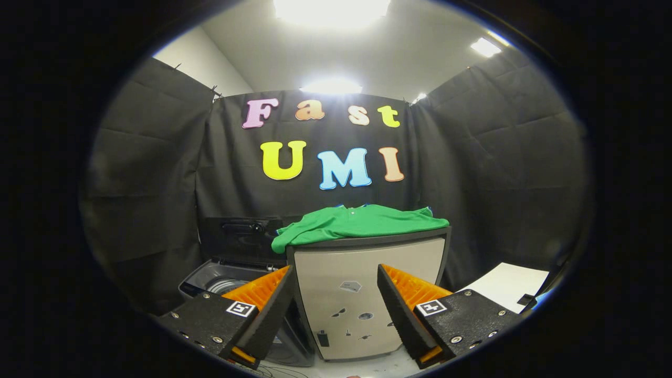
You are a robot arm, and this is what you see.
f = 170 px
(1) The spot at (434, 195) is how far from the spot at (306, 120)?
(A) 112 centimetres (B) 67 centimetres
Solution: (A)
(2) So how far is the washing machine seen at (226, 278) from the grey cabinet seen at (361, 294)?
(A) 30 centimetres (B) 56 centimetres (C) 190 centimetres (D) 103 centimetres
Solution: (B)
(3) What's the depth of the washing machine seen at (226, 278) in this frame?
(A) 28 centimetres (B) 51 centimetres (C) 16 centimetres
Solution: (B)
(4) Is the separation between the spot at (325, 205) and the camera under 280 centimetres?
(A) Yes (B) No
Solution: (A)
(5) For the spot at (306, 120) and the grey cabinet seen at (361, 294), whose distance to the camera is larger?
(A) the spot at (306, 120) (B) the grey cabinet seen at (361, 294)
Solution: (A)
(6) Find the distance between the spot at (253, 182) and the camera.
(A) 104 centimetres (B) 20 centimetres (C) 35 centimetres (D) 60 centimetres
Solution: (A)
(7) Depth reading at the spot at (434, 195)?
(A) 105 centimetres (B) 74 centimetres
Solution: (A)
